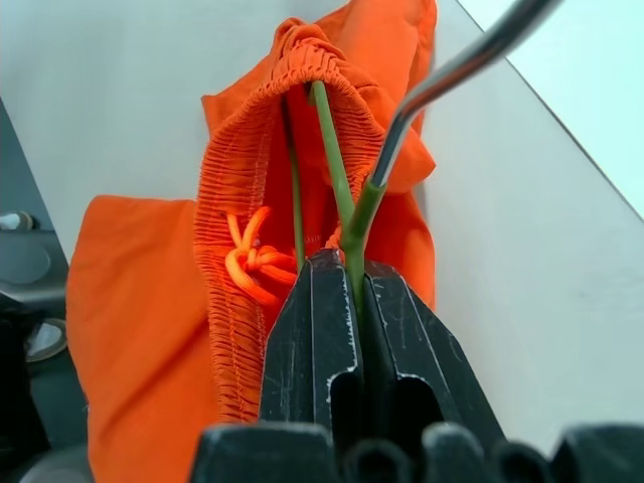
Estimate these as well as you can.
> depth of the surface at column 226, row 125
about 135 mm
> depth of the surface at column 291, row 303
about 72 mm
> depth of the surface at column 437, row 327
about 67 mm
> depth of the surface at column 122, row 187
about 286 mm
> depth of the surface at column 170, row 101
about 308 mm
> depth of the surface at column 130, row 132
about 300 mm
